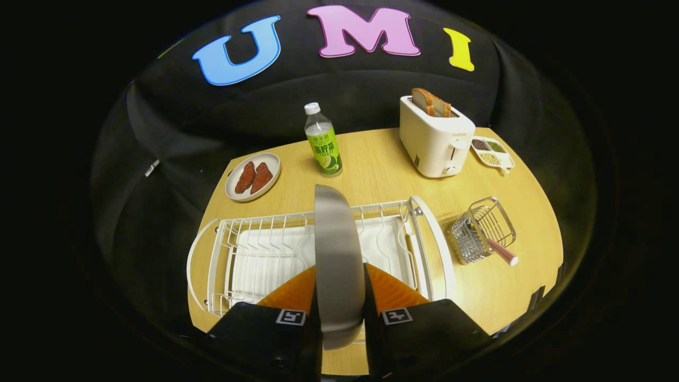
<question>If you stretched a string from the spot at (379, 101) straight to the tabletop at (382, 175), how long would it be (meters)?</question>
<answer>~0.341 meters</answer>
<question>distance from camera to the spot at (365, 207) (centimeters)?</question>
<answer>~28.8 centimeters</answer>
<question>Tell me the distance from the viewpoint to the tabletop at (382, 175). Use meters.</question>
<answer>~0.417 meters</answer>
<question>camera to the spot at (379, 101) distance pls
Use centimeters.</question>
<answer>~51.5 centimeters</answer>
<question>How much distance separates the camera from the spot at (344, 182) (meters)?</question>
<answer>~0.418 meters</answer>
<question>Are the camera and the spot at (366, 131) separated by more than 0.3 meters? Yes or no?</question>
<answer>Yes</answer>
